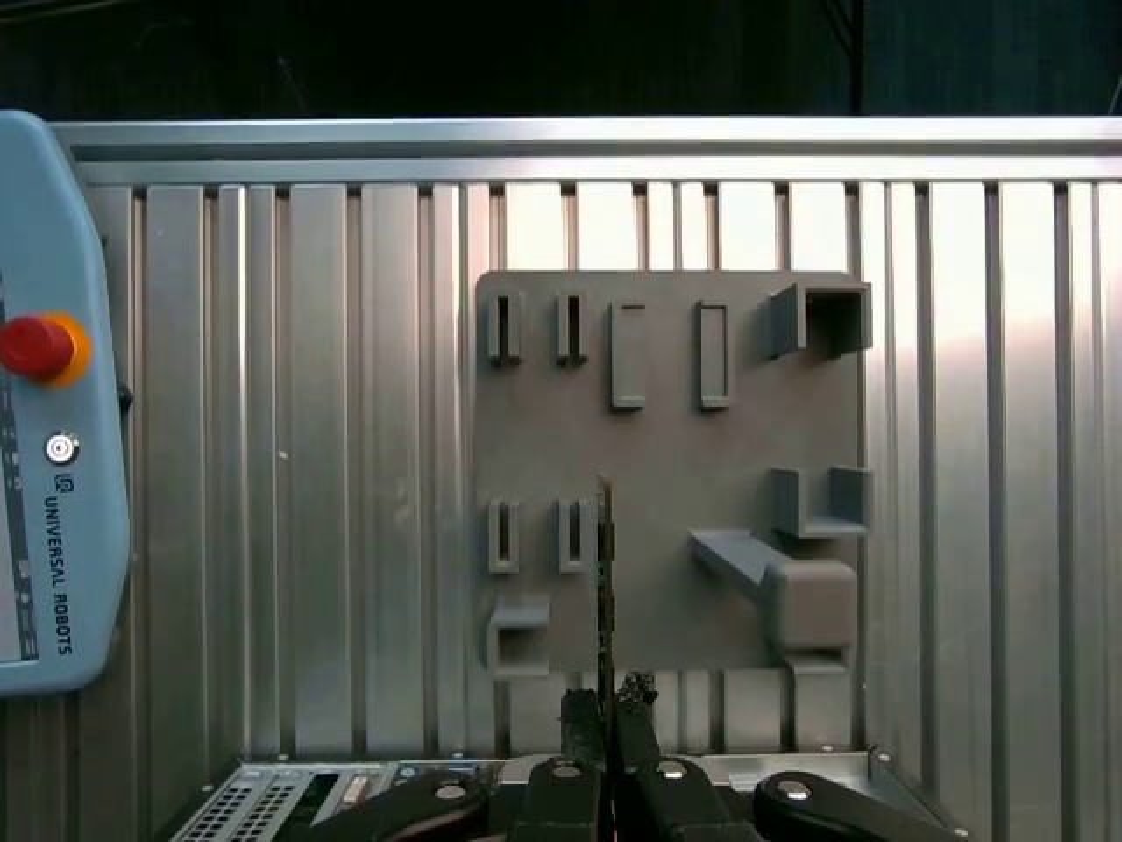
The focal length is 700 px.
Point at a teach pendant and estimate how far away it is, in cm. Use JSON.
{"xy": [55, 404], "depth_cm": 34.3}
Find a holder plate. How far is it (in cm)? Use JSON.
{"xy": [674, 430], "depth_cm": 37.7}
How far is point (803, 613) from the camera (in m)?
0.239
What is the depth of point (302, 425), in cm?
38.0
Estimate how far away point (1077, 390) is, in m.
0.387
